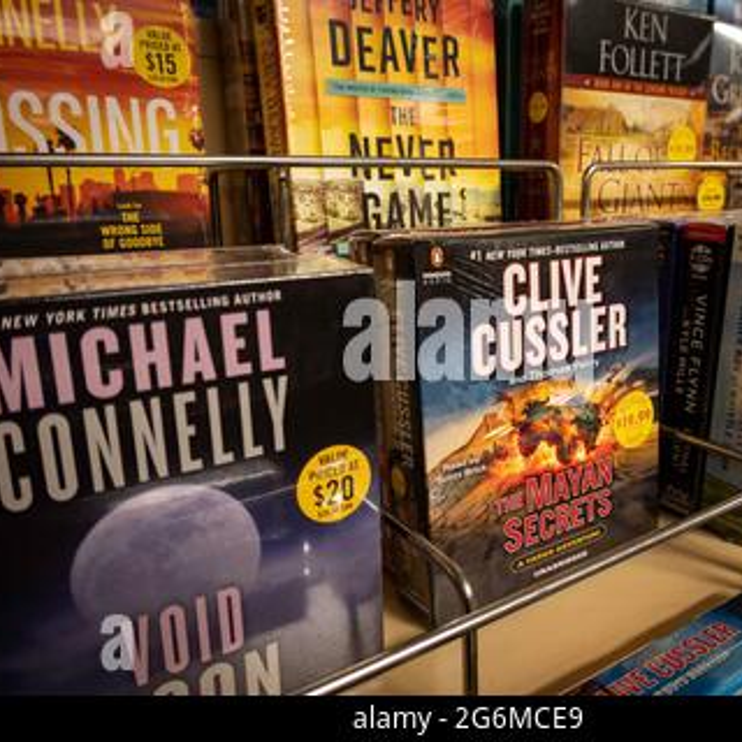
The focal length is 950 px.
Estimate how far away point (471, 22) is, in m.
0.44
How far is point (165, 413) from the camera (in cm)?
26.0
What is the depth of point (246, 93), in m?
0.41
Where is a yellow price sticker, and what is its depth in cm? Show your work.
Position in the image: (335, 483)
Endpoints: (307, 515), (360, 450)
Size in the image = √((360 − 307)² + (515 − 450)²) = 84 px
True size ≈ 2.6 cm
Distance = focal length × true size / size in the image = 950 × 2.6 / 84 = 29.4 cm
